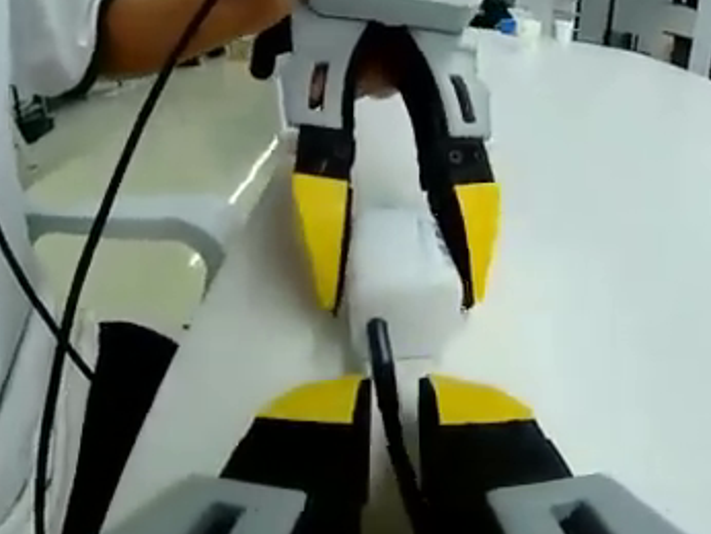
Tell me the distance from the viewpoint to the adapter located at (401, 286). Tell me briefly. The distance between the lens and the adapter located at (401, 286) is 14.0cm.
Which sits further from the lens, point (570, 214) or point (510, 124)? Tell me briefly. Seen from the camera, of point (510, 124) and point (570, 214) the further one is point (510, 124).
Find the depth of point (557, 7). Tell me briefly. The camera sees point (557, 7) at a depth of 536.0cm.
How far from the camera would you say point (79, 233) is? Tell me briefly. In camera coordinates, point (79, 233) has a depth of 40.7cm.
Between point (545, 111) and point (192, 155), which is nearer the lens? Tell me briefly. In the depth comparison of point (192, 155) and point (545, 111), the closer one is point (545, 111).
